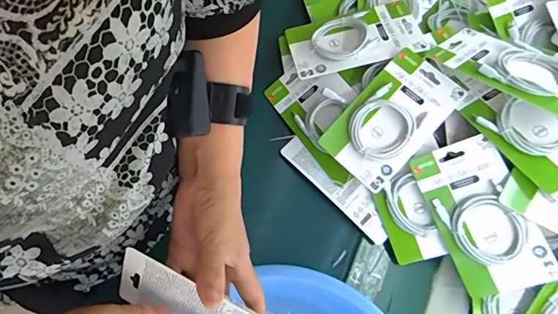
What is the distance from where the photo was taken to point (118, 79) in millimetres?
204

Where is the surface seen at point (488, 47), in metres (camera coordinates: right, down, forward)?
(0.282, -0.152, 0.636)

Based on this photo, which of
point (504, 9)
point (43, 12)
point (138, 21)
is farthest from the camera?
point (504, 9)

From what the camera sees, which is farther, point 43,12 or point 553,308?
point 553,308

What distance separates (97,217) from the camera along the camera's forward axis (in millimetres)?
290

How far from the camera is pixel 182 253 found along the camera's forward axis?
1.341ft

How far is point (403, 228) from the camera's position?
62.5 cm

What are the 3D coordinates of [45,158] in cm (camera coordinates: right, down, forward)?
(-11.1, 0.1, 19.3)

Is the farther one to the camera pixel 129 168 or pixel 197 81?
pixel 197 81

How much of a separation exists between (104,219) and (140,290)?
0.418 feet

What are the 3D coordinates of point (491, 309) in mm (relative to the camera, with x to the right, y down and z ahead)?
(261, 190, 617)

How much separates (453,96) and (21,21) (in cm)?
56.4

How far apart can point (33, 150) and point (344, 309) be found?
409 mm

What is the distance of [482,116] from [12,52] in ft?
1.863

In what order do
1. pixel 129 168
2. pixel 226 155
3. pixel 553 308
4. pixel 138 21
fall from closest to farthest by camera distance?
pixel 138 21
pixel 129 168
pixel 226 155
pixel 553 308

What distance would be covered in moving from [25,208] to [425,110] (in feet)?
1.733

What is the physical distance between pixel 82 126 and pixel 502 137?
53.2 centimetres

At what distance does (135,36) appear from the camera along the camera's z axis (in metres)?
0.198

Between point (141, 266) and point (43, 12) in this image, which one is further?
point (141, 266)

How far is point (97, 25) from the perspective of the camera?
0.593 feet

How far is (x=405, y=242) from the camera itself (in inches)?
24.60

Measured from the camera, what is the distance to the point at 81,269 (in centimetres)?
37.6

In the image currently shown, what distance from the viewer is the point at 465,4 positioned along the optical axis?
0.749 metres
